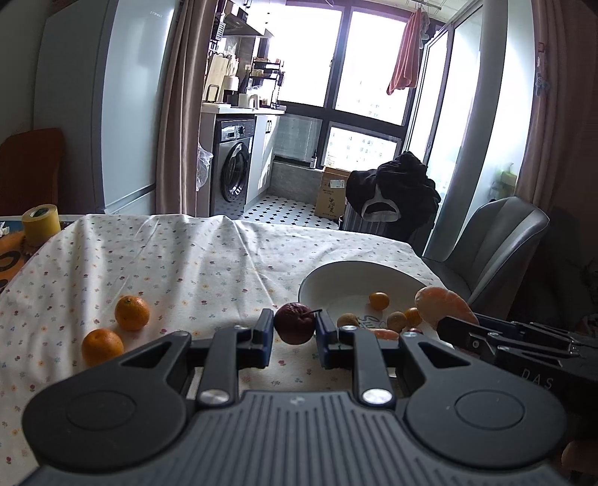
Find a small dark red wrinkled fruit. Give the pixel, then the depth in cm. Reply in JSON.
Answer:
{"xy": [294, 324], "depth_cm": 14.2}

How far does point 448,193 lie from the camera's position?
1193 millimetres

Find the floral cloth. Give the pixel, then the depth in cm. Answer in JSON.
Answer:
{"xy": [179, 269], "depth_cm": 35.5}

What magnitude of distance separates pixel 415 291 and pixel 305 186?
8.237 feet

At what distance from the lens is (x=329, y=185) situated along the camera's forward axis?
8.097 feet

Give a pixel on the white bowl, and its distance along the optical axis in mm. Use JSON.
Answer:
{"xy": [348, 273], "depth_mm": 383}

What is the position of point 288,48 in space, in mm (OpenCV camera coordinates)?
(-78, -2073, 2320)

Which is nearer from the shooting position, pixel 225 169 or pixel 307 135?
pixel 225 169

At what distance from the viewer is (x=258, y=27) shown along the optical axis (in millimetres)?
1654

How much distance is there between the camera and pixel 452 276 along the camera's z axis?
43.83 inches

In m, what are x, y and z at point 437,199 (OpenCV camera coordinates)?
(0.663, -0.238, 1.175)

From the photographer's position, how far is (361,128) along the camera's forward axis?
253.4 centimetres

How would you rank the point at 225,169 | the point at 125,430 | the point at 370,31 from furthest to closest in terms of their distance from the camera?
the point at 370,31, the point at 225,169, the point at 125,430

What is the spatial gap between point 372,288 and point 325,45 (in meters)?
2.81

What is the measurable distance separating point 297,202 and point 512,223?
2.15 m

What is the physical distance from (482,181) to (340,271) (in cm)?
113.1

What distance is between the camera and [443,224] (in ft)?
4.05

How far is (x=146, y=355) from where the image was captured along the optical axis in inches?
3.06

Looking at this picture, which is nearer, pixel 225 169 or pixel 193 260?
pixel 193 260

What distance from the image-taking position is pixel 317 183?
107.25 inches
